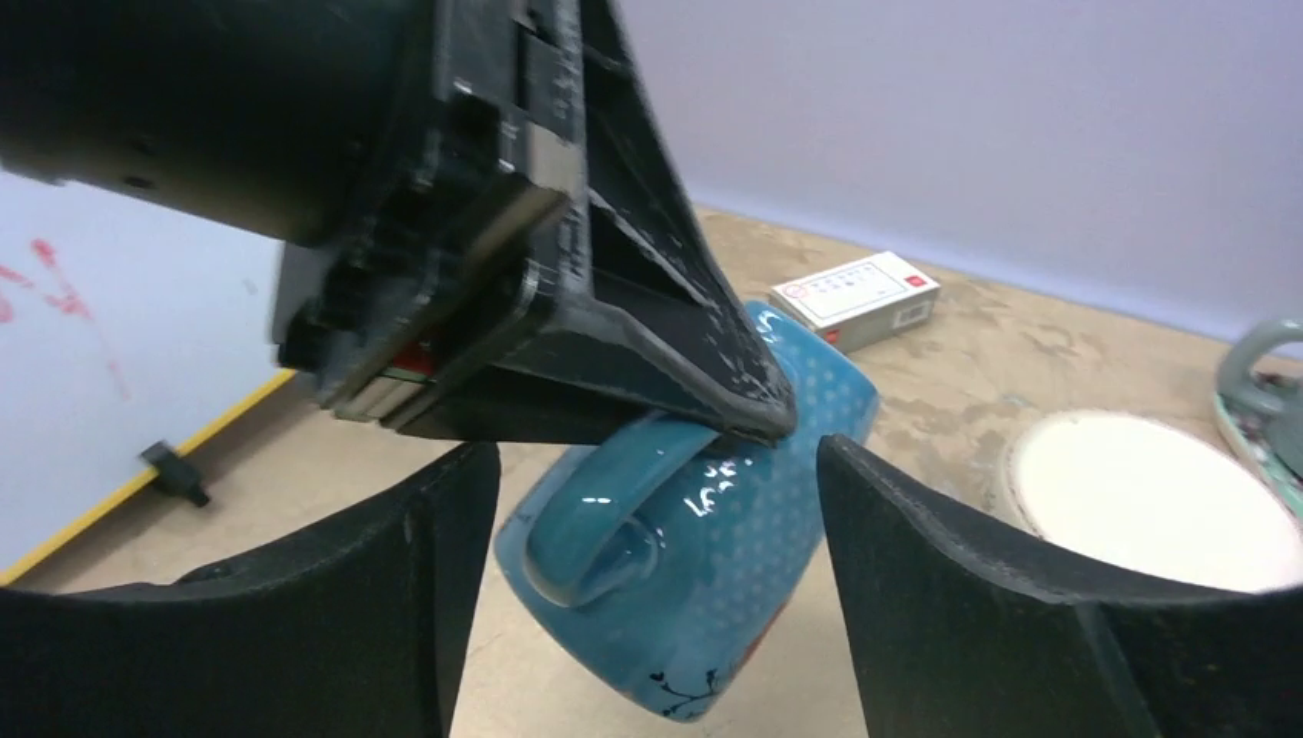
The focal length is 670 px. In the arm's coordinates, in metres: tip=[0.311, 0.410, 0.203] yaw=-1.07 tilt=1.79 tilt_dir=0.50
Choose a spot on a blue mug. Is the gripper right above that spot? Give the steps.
Blue mug: at (663, 534)
Where the gripper would land: (656, 447)
Offset right in the image ≈ 0.001 m
Offset up in the image ≈ -0.015 m
Image right, in the arm's axes = (cos(yaw), sin(yaw)) = (cos(-1.07), sin(-1.07)) = (0.480, -0.877)
Image up, in the arm's axes = (-sin(yaw), cos(yaw)) = (0.877, 0.480)
Move = offset right × image right + offset up × image up = 0.001 × (0.480, -0.877) + (-0.015) × (0.877, 0.480) = (-0.013, -0.008) m
New position = tip + move = (0.311, 0.410) + (-0.013, -0.008) = (0.298, 0.402) m
Distance to move = √((-0.013)² + (-0.008)²) = 0.015 m
Lined up (within 0.02 m)? 0.015 < 0.02, so yes
